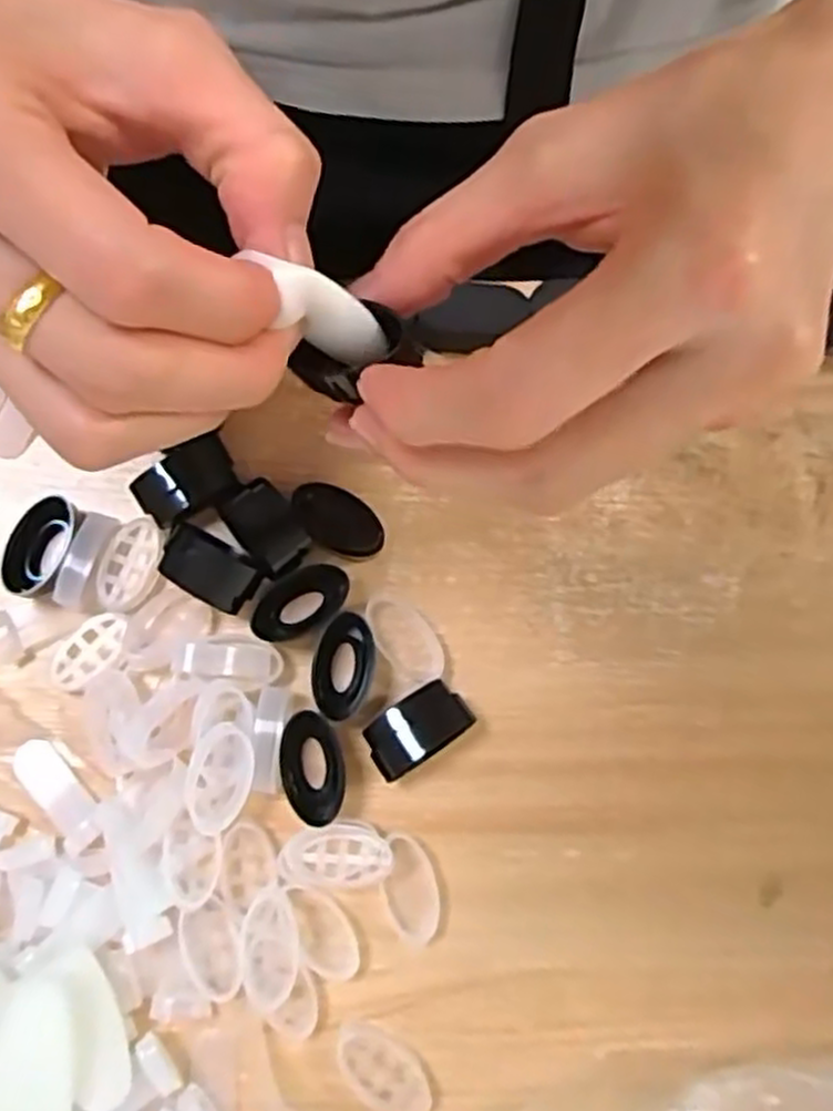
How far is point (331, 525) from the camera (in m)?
0.280
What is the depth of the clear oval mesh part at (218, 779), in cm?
26.4
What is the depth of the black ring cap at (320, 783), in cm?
27.1
